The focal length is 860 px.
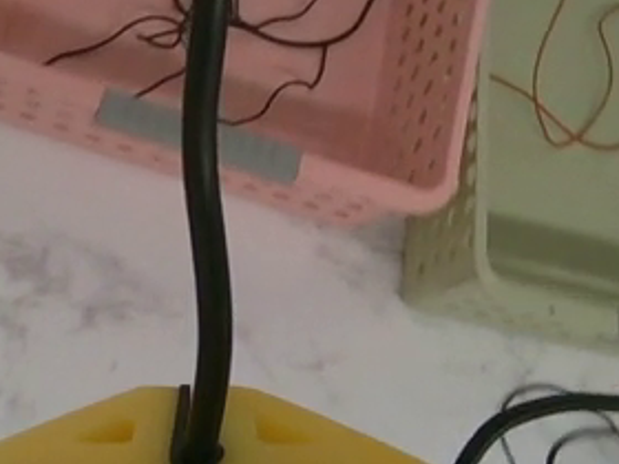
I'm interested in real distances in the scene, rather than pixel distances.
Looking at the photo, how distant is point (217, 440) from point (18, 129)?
1.076 ft

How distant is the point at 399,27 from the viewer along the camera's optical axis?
447 mm

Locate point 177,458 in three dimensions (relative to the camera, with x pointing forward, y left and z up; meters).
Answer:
(0.075, 0.012, -0.020)

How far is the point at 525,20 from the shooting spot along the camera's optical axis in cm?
49.8

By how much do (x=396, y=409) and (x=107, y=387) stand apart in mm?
135

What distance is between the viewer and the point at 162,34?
1.346ft

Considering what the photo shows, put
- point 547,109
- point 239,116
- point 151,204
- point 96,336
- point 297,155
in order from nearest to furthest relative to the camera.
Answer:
point 297,155
point 96,336
point 151,204
point 239,116
point 547,109

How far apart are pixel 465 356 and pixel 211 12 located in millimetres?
379

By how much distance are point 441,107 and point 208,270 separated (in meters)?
0.316

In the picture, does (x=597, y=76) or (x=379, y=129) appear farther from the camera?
(x=597, y=76)

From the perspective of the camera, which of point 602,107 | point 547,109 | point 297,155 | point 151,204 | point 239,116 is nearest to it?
point 297,155

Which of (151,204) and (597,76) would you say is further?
(597,76)

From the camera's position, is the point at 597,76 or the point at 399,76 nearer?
the point at 399,76

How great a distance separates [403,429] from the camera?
1.348 ft

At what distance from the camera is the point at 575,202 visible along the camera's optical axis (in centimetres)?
47.7

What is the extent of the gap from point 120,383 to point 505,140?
239 mm

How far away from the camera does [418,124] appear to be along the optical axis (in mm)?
392

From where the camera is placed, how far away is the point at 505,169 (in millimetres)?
466

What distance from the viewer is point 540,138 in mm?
480

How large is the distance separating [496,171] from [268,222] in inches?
5.08

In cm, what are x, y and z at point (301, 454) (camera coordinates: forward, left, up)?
(7.7, 0.1, -1.9)

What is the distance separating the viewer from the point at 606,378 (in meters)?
0.459

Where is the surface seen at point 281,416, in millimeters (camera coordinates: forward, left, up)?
(84, 3, -18)
